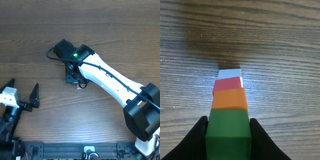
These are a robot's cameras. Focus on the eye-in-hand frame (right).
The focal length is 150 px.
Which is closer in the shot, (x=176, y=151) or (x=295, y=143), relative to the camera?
(x=176, y=151)

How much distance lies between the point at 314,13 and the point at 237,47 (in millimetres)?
85

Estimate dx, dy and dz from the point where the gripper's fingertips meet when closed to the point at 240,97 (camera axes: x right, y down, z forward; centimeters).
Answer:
(0.8, -1.8, 1.6)

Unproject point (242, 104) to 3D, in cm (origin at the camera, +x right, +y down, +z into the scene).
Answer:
(0.2, 1.8, 10.6)

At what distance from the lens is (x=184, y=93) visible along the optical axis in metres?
0.181

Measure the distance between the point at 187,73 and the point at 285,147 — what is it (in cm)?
18.3

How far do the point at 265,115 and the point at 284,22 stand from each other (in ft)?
0.388

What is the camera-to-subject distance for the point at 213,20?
14.9 centimetres

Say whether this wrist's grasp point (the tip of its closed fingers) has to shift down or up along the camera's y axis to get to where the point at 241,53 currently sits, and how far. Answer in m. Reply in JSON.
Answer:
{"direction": "up", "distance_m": 0.062}

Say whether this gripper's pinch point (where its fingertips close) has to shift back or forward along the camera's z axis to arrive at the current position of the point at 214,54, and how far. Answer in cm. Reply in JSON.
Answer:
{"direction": "forward", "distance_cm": 6.5}

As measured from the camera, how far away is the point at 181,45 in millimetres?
157

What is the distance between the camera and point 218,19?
0.491 feet

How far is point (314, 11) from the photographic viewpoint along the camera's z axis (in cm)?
15.3

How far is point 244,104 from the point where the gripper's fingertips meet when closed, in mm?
19

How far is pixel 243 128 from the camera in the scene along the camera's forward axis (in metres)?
0.086

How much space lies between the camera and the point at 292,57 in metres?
0.171

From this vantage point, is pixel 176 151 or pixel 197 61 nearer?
pixel 176 151

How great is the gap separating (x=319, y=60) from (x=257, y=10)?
0.301 ft

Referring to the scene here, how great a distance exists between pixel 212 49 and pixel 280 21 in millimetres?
77

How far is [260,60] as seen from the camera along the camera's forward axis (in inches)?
6.69

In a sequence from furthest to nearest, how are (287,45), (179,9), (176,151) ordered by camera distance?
(287,45) > (179,9) > (176,151)

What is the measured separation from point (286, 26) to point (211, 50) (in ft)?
0.276

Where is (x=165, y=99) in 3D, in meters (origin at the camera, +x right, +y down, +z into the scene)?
(-0.098, 0.025, 0.182)

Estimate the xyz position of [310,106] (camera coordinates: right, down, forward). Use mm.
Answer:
(92, 35, 199)

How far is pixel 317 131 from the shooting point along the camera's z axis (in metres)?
0.217

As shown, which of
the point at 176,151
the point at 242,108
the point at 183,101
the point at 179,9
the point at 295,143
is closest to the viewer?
the point at 176,151

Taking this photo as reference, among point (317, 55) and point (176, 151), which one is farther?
point (317, 55)
